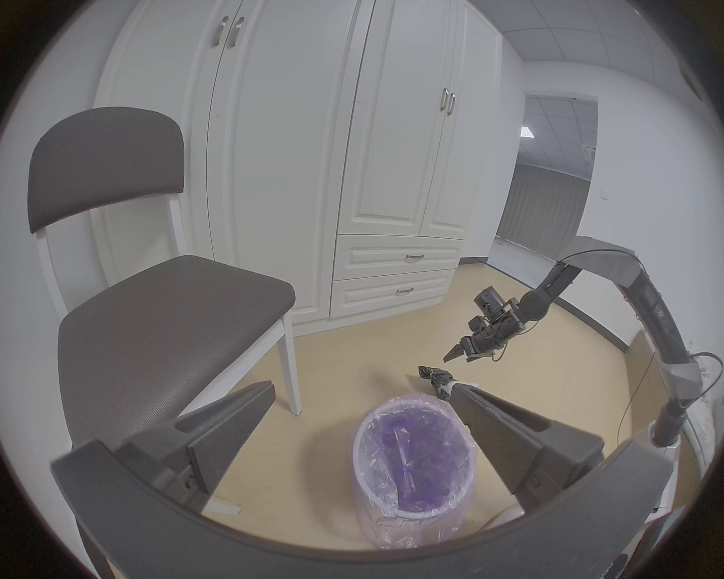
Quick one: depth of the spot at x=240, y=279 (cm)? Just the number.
32.2

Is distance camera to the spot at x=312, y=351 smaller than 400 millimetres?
No.

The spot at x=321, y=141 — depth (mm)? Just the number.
481

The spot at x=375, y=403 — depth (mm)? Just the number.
607

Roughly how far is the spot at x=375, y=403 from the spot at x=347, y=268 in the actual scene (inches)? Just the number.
19.8

